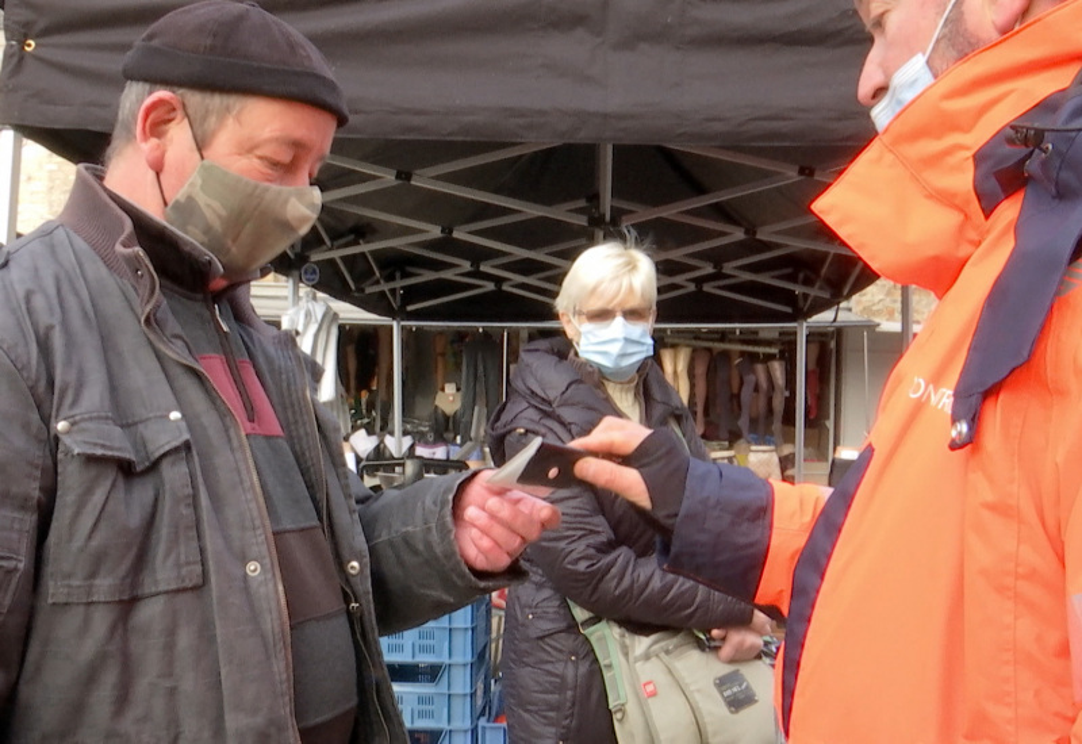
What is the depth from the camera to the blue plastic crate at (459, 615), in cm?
362.1
